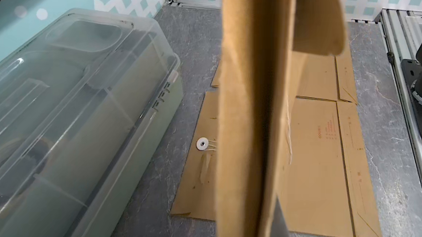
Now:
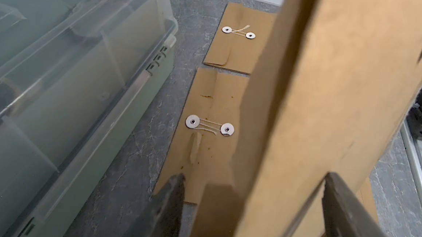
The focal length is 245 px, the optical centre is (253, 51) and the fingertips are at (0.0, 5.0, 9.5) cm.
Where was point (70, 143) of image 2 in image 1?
[93, 181]
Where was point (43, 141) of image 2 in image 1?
[70, 185]
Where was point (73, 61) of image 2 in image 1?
[88, 115]
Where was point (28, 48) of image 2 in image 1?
[52, 112]
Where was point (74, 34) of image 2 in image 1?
[90, 88]
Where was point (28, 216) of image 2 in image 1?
out of view
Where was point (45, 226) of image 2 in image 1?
out of view
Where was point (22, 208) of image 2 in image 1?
out of view
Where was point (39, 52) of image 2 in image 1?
[61, 113]
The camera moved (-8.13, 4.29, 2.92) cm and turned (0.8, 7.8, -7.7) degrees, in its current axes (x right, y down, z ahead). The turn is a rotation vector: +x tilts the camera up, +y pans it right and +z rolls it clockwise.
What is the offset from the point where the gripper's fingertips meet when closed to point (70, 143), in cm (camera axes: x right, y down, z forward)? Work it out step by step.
In image 1: (93, 181)
Lens distortion: small
With the camera's turn undone = (93, 181) rotated by (-0.8, -7.8, 7.7) degrees = (20, 173)
Shift in x = 20 - 70 = -50 px
Pixels from centre = 20 - 253 = -233 px
Depth = (focal length * move right - pixels from centre * move ahead) / shift = (245 * (-8.13) - (-233) * 2.92) / (-50) = (-1991.85 - (-680.36)) / (-50) = -1311.49 / (-50) = 26.2 cm
Right of the camera ≈ -19.7 cm
Down from the camera ≈ 9.3 cm
From the fingertips = (right, down, depth) - fingertips = (-19.7, 9.3, 26.2) - (0.0, 5.0, 9.5) = (-19.7, 4.3, 16.7) cm
Would closing now pinch that exact spot? no
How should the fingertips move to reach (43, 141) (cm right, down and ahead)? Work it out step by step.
In image 1: (70, 185)
Lens distortion: small
With the camera's turn undone = (70, 185) rotated by (-0.8, -7.8, 7.7) degrees = (-10, 176)
Shift in x = -10 - 43 = -53 px
Pixels from centre = -10 - 253 = -263 px
Depth = (focal length * move right - pixels from centre * move ahead) / shift = (245 * (-8.13) - (-263) * 2.92) / (-53) = (-1991.85 - (-767.96)) / (-53) = -1223.89 / (-53) = 23.1 cm
Right of the camera ≈ -19.9 cm
Down from the camera ≈ 8.0 cm
From the fingertips = (right, down, depth) - fingertips = (-19.9, 8.0, 23.1) - (0.0, 5.0, 9.5) = (-19.9, 3.0, 13.6) cm
Would closing now pinch that exact spot? no
